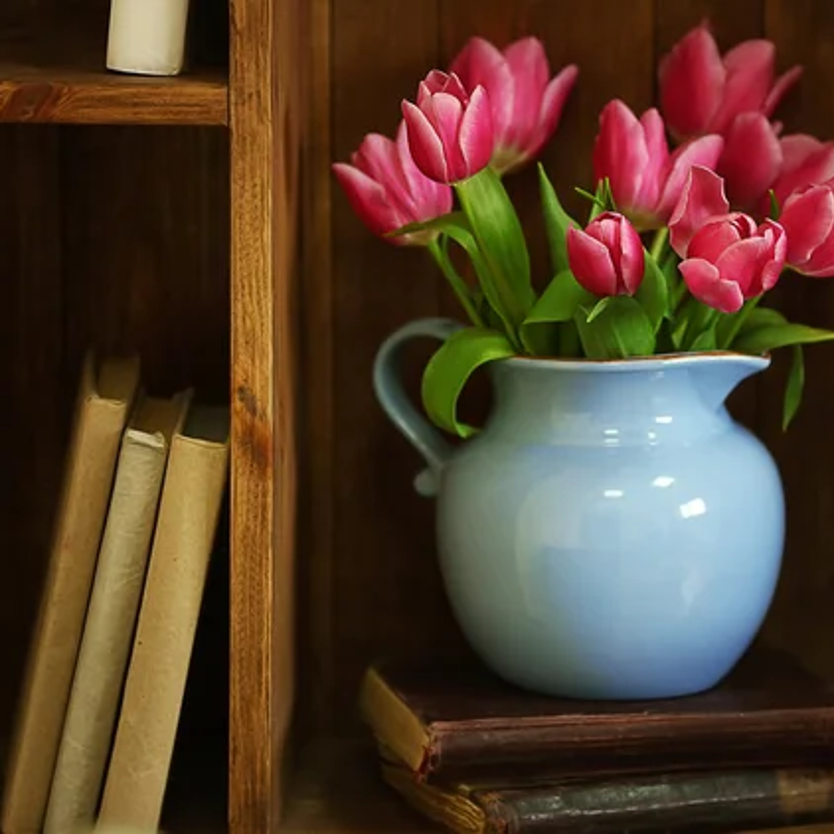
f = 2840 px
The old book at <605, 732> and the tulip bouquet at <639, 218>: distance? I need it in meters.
0.25 m
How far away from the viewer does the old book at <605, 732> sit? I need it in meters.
1.34 m
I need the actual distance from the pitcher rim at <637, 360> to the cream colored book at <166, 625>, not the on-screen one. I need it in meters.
0.25 m
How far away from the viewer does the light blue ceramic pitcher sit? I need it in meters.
1.35 m
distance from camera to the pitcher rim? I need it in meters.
1.34 m
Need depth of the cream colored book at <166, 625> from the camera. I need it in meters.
1.31 m
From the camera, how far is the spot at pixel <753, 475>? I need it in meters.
1.39 m
